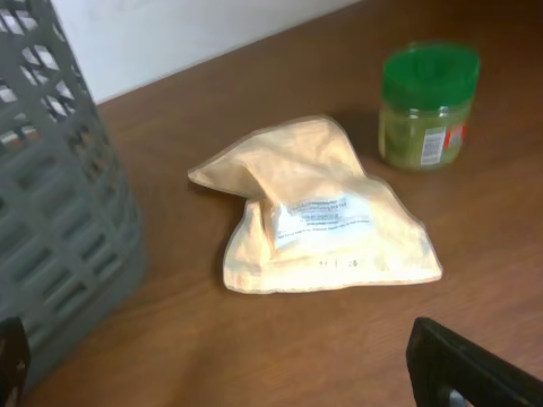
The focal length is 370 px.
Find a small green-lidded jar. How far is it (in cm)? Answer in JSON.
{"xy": [431, 71], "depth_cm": 28.0}
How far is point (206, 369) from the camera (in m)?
0.250
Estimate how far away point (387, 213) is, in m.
0.271
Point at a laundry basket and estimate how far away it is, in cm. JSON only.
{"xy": [1, 221], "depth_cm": 19.7}
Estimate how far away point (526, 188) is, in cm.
28.2
